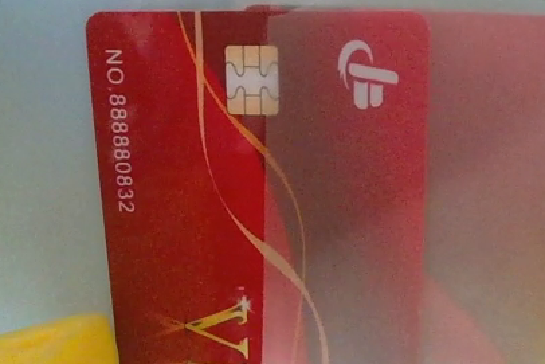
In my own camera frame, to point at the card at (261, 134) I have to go up.
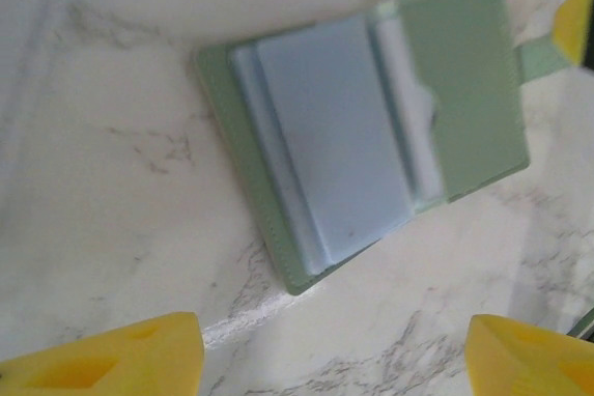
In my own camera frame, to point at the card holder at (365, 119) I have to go up.
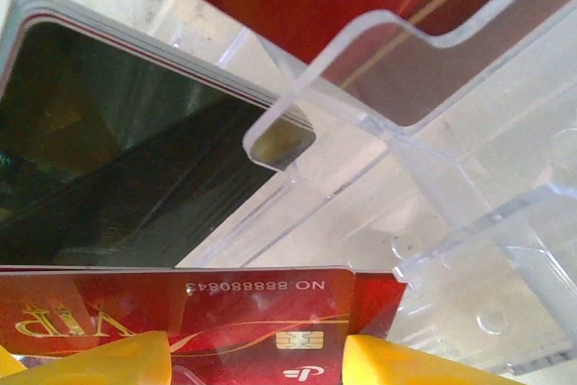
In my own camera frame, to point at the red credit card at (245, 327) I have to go up.
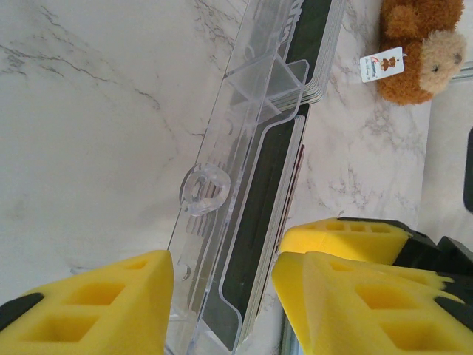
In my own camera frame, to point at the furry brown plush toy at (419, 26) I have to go up.
